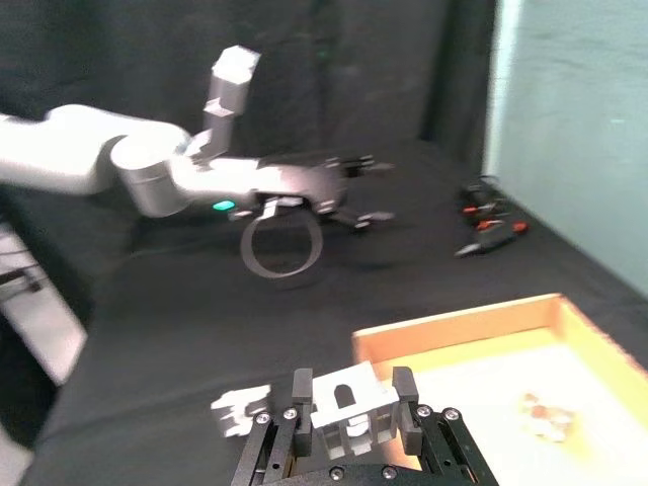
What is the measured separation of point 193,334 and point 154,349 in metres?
0.040

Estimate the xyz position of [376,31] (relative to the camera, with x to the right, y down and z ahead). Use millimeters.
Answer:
(113, -453, 846)

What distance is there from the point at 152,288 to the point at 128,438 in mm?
199

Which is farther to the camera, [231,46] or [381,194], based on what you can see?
[231,46]

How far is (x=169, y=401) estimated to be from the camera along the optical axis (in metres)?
0.345

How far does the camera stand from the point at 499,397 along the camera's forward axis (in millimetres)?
335

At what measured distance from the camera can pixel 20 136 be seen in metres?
0.413

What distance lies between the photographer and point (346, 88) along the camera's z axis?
892 mm

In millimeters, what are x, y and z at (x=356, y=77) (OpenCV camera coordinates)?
(75, -371, 885)

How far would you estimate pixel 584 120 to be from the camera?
79.2cm

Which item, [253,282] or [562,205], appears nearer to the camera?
[253,282]

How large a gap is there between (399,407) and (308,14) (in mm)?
838

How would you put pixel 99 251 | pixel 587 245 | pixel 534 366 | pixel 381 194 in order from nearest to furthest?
pixel 534 366 → pixel 381 194 → pixel 587 245 → pixel 99 251

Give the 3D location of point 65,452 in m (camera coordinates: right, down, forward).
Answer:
(-0.202, 0.163, 0.309)

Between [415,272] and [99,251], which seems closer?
[415,272]

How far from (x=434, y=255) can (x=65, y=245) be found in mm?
885

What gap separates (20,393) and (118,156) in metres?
0.857

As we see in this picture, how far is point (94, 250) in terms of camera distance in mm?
984

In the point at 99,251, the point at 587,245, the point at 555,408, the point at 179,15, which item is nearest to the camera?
the point at 555,408

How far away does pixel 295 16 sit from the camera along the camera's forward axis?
0.792 meters

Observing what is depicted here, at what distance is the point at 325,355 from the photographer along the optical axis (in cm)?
38.1

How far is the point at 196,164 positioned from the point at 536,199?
85.1cm

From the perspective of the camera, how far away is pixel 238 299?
456 mm
